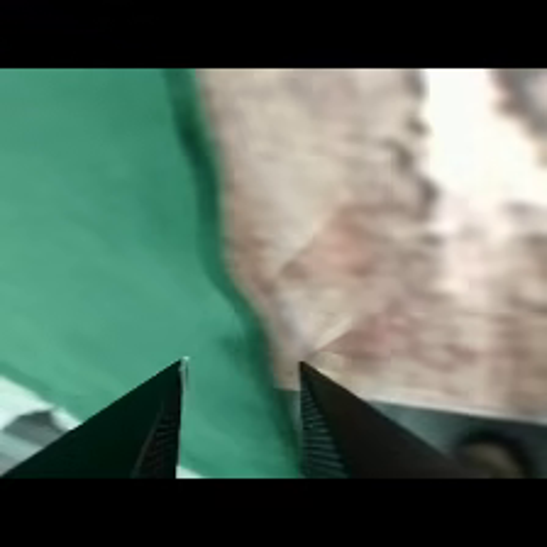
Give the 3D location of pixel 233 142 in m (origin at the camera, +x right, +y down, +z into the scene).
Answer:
(-0.001, -0.048, 0.168)

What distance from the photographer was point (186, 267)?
214 mm

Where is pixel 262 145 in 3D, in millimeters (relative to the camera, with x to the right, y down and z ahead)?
(7, -46, 162)

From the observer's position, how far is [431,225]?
0.474 feet

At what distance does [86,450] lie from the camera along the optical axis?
10.9 centimetres

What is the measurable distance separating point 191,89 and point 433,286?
0.090 metres

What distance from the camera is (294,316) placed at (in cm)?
19.5

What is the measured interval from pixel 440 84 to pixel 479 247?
0.041 meters

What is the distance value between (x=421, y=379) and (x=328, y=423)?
0.193 feet

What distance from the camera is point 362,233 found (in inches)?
6.24

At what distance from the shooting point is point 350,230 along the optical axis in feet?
0.527

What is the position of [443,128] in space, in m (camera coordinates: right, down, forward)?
(0.047, -0.040, 0.129)

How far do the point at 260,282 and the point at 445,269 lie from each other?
2.61 inches

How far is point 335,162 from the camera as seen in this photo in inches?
5.93

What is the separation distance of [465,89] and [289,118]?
4.6 cm

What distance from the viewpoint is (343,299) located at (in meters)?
0.177

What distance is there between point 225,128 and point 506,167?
7.9 cm

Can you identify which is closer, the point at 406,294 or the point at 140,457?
the point at 140,457

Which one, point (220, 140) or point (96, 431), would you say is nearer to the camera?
point (96, 431)

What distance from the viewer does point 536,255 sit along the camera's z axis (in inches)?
5.23

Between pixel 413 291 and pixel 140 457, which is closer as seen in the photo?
pixel 140 457
